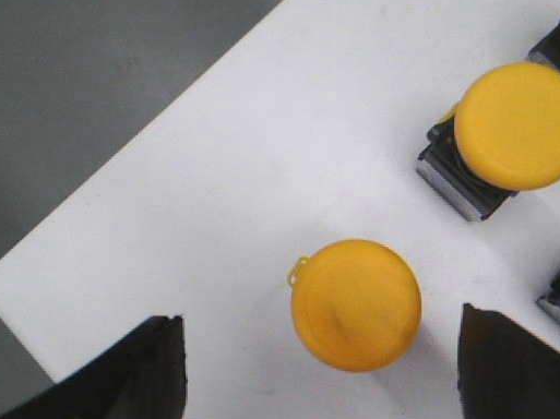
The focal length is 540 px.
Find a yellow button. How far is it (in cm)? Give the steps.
Location: (521, 118)
Endpoints: (522, 63), (522, 189)
Span in the image = 189 - 63 = 126 px
True span ≈ 3.8 cm
Depth = focal length × true span / span in the image = 540 × 3.8 / 126 = 16.3 cm
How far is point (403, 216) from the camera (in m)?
0.235
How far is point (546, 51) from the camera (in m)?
0.212
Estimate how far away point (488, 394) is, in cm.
11.3
